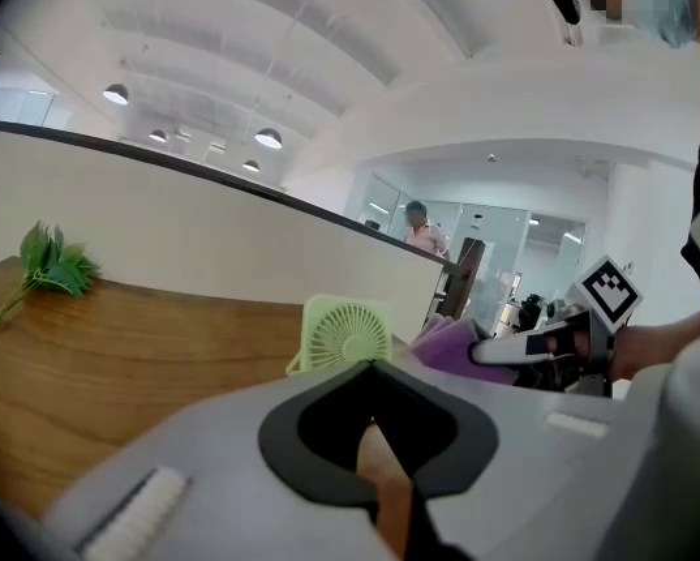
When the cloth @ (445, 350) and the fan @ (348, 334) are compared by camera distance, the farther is the fan.
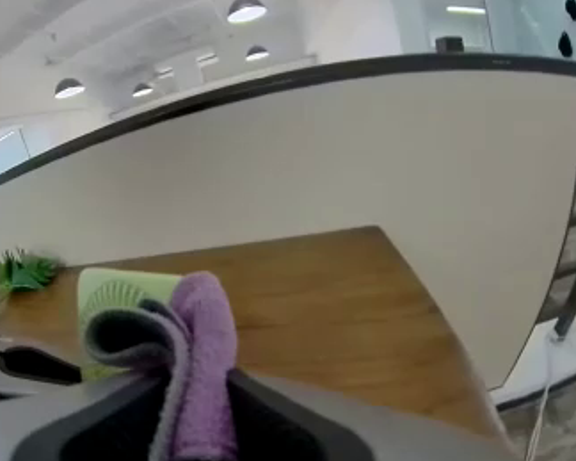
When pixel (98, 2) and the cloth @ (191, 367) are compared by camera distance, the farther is pixel (98, 2).
